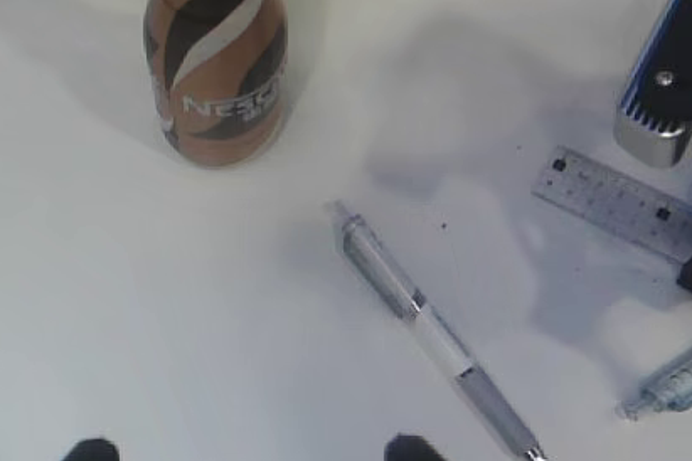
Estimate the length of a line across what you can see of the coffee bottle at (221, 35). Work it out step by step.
Actual size ≈ 5.4 cm
Edges: (143, 35), (287, 35)
Size in pixels = 287 - 143 = 144 px
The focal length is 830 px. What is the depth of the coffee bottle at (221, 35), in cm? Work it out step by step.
Depth = focal length × actual size / size in pixels = 830 × 5.4 / 144 = 31.1 cm
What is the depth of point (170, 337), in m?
0.365
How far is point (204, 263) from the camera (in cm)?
37.5
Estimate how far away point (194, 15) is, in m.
0.287
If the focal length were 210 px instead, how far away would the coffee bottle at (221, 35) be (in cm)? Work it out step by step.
Depth = focal length × actual size / size in pixels = 210 × 5.4 / 144 = 7.9 cm
